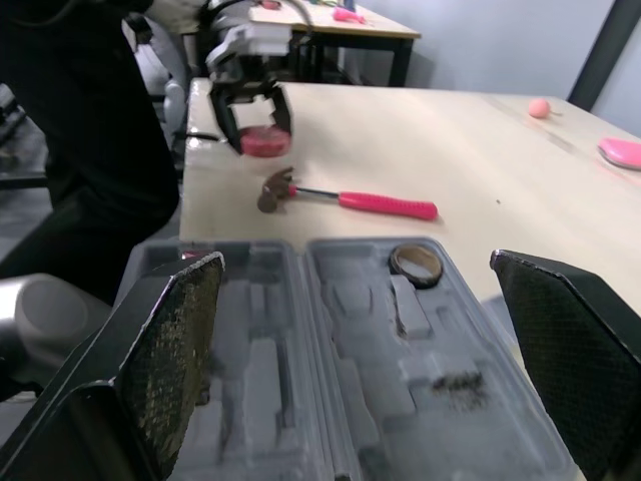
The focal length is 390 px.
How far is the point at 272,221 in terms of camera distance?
0.365m

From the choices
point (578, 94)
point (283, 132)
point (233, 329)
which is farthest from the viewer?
point (578, 94)

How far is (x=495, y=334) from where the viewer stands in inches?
10.22

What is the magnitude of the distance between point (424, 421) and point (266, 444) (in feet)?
0.287

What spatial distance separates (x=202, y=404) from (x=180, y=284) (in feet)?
0.535

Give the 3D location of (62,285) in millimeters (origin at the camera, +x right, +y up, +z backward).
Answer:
(-267, -42, -399)

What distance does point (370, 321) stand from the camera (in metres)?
0.269

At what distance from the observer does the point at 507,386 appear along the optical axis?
236 mm

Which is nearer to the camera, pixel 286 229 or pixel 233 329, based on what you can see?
pixel 233 329

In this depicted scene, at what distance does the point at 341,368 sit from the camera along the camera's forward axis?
0.233 meters

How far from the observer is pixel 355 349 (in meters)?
0.250

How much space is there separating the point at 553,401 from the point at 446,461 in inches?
5.98

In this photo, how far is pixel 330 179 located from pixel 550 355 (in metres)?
0.368

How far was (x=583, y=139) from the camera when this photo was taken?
0.640m

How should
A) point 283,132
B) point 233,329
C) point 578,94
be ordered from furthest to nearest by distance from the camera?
point 578,94, point 283,132, point 233,329

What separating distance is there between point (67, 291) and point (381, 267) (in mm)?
322

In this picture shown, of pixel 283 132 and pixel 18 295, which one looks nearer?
pixel 18 295

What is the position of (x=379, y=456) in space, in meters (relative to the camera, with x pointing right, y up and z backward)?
(0.029, -0.109, -0.199)

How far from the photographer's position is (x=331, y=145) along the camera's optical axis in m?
0.500

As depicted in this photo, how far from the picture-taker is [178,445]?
69mm

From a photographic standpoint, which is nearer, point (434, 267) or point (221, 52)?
point (434, 267)

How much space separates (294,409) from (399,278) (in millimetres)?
131

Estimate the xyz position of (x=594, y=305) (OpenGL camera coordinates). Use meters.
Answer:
(0.047, -0.010, -0.066)
